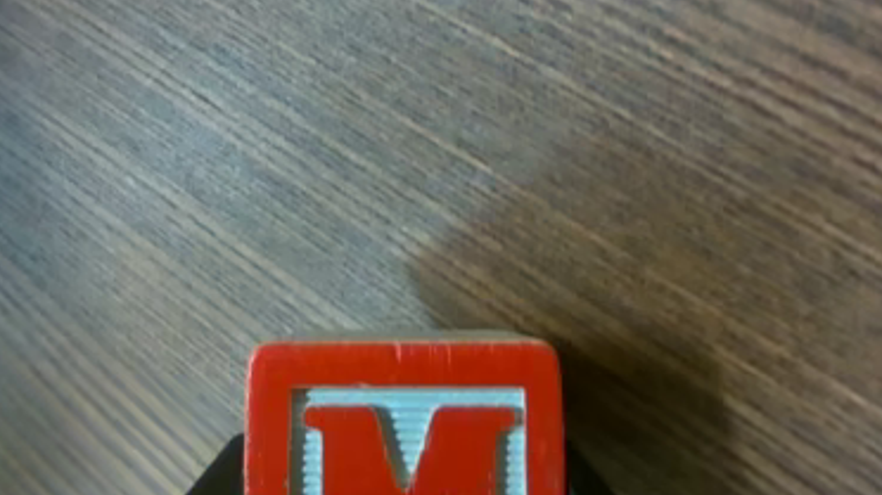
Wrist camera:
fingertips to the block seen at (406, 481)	2.3 centimeters
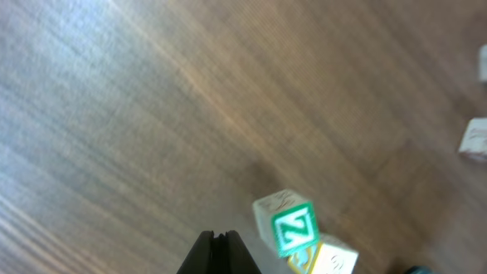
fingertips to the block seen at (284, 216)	8.1 centimeters
